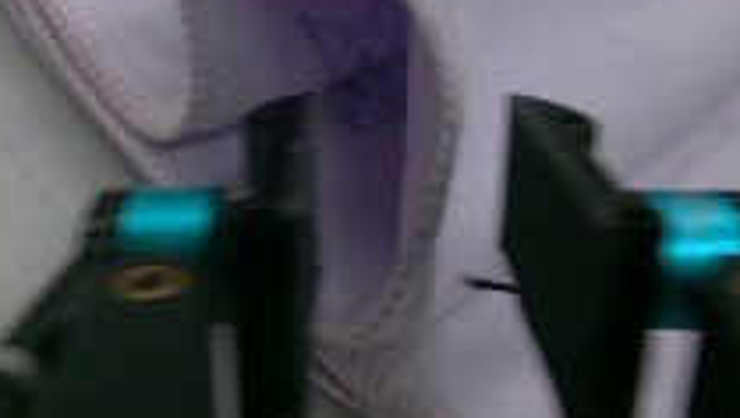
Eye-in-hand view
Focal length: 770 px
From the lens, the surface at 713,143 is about 0.208m away.
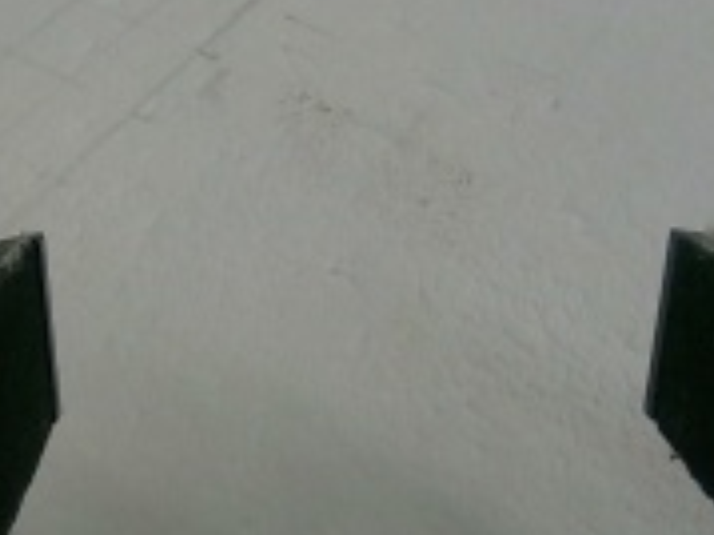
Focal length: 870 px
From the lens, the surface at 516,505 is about 0.139m away.
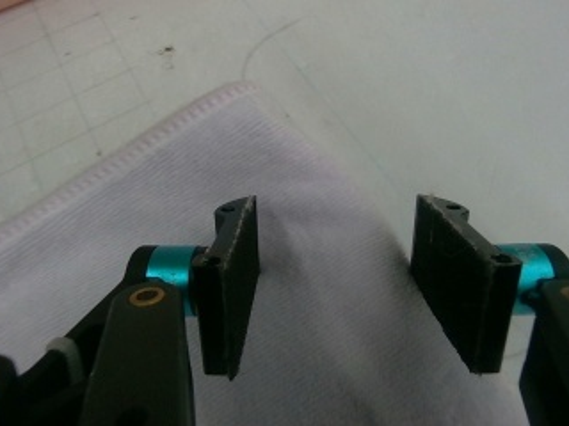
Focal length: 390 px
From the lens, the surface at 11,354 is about 0.100m away.
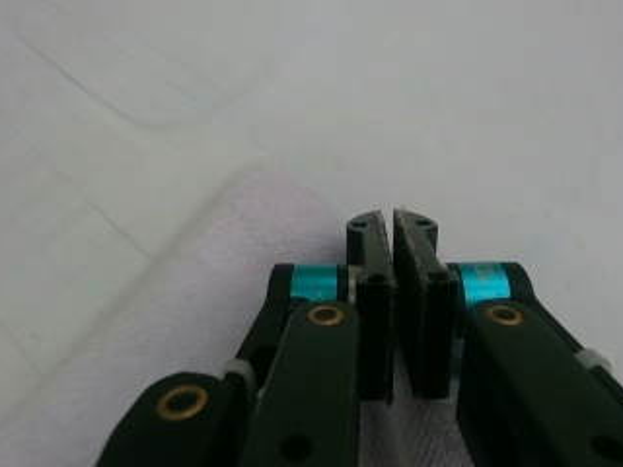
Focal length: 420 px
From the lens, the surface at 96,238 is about 0.152m away.
